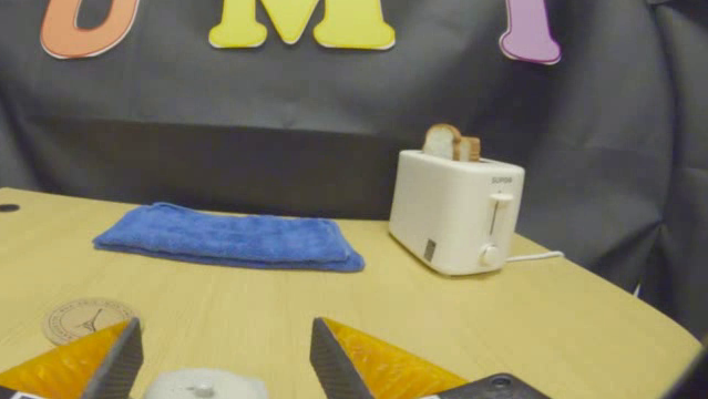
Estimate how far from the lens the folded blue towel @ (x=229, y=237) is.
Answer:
From the viewpoint of this photo, the folded blue towel @ (x=229, y=237) is 44.6 cm away.
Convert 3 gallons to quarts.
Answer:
3 gallons is equal to 12 quarts.
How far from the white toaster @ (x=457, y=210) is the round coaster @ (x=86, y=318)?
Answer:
The segment joining the round coaster @ (x=86, y=318) and the white toaster @ (x=457, y=210) has a length of 43.4 cm.
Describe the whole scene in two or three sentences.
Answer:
A light wooden table holds a folded blue cloth, a white toaster with bread sticking out of the top, and a flat round disc. Behind it hangs a dark backdrop with colourful letters along the top. Two gripper fingers with orange parts reach in from the bottom of the view.
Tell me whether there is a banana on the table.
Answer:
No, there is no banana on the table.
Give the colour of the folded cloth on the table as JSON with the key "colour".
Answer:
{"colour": "blue"}
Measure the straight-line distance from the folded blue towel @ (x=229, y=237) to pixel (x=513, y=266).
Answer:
From the folded blue towel @ (x=229, y=237) to pixel (x=513, y=266) it is 43.5 cm.
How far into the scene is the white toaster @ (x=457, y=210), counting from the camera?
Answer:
From the lens, the white toaster @ (x=457, y=210) is about 46.5 cm away.
